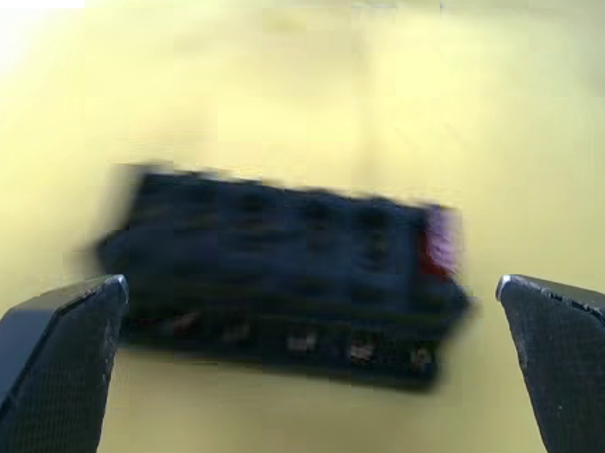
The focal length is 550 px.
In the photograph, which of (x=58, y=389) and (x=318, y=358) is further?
(x=318, y=358)

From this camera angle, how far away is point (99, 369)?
84 mm

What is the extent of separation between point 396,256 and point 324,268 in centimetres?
2.0

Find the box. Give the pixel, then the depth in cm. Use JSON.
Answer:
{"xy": [285, 280], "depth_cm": 13.9}

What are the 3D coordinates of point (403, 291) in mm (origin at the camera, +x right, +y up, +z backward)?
(25, -17, -141)

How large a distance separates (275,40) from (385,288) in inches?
6.00

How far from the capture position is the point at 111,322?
0.092 meters

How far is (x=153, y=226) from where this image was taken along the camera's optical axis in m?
0.143

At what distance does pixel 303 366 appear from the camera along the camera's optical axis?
14.5 cm

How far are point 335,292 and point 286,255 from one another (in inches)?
0.63

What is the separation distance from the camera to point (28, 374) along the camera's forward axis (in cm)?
6.1

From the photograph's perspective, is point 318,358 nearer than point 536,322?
No

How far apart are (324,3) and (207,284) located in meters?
0.189

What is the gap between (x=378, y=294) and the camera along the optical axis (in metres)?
0.140

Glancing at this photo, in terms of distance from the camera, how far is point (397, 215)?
0.154 metres

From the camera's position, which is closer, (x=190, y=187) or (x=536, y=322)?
(x=536, y=322)

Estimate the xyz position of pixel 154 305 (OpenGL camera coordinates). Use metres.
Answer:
(-0.039, -0.021, -0.142)

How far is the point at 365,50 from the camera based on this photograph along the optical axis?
0.253 meters
